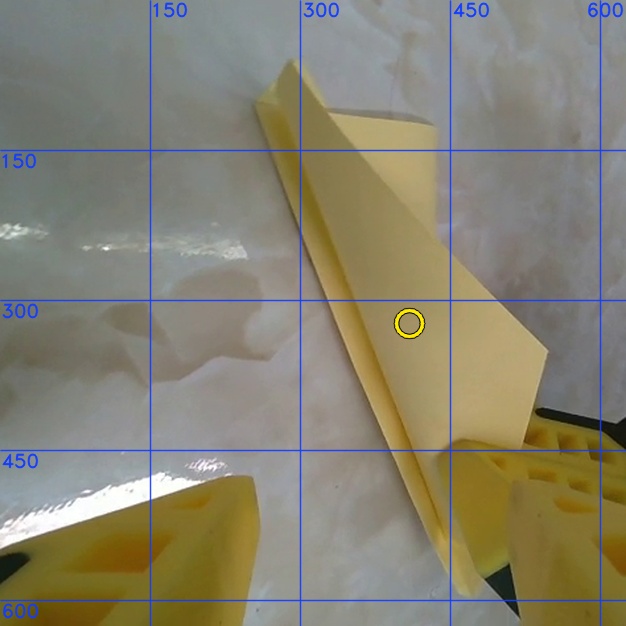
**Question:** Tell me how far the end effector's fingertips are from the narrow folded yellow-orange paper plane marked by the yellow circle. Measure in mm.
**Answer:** 64 millimeters

